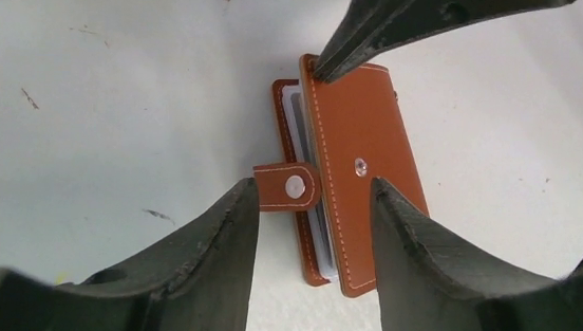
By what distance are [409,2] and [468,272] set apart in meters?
0.09

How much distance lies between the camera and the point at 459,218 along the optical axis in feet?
0.86

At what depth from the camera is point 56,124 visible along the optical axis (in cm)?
19.5

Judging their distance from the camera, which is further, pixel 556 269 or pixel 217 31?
pixel 556 269

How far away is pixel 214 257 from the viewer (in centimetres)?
8.6

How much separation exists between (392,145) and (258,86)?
0.07 meters

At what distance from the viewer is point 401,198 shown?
0.401 ft

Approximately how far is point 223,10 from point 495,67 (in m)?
0.19

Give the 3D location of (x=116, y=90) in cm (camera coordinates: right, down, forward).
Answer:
(-7.8, -3.4, 20.7)

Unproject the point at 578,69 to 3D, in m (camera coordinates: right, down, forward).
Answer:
(0.221, -0.074, 0.331)

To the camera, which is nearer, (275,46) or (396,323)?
(396,323)

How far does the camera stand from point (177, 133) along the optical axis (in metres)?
0.21

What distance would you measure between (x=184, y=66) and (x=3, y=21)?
0.249 ft

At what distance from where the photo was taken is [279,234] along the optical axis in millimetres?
222

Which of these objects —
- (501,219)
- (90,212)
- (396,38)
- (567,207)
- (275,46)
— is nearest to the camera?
(396,38)

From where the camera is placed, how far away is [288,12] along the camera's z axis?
24.7cm

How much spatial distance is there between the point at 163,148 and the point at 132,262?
13.0 cm

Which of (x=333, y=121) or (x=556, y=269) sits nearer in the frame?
(x=333, y=121)

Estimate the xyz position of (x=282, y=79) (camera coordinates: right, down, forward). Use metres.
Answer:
(-0.004, -0.044, 0.231)

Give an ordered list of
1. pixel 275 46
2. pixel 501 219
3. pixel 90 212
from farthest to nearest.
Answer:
pixel 501 219
pixel 275 46
pixel 90 212

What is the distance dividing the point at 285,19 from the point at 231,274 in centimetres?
18.0

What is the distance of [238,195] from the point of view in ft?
0.41

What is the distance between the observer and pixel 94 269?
19.1cm
